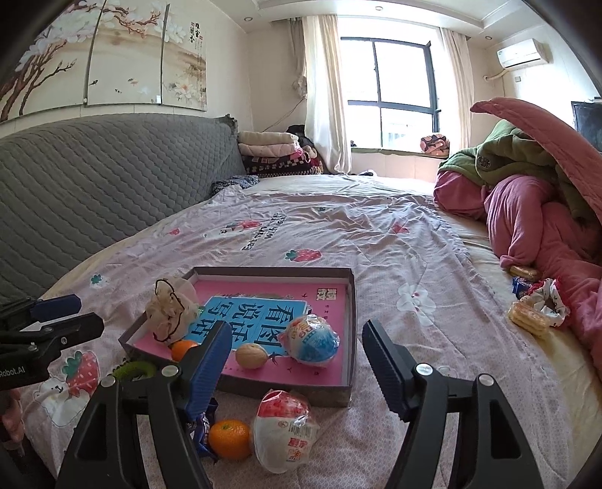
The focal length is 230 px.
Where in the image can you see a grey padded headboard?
(94,180)

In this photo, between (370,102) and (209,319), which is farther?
(370,102)

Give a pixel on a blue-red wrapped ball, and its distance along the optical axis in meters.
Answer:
(312, 340), 0.210 meters

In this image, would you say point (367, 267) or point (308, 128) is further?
point (308, 128)

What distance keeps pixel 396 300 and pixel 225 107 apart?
235.6 centimetres

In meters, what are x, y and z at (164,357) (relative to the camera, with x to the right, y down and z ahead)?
(-0.176, 0.124, 0.249)

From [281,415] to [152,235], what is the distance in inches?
29.34

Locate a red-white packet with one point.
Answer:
(284,434)

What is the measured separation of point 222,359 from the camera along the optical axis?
0.10m

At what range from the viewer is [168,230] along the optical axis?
693mm

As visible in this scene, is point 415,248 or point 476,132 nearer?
point 415,248

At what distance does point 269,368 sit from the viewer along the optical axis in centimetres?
23.6

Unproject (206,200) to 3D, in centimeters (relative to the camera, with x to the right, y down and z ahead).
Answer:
(-56.3, -38.1, 129.4)

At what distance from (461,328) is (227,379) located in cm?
30.2

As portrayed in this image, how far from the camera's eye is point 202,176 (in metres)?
1.26

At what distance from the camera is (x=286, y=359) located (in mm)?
246

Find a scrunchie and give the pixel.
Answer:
[554,316]

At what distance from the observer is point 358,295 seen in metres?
0.36

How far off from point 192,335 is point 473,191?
3.045 feet

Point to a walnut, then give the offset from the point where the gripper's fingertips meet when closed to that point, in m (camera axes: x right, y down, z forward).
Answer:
(251, 356), offset (-0.051, 0.060, 0.095)

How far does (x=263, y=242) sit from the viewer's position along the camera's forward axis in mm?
565

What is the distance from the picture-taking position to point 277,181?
5.053ft
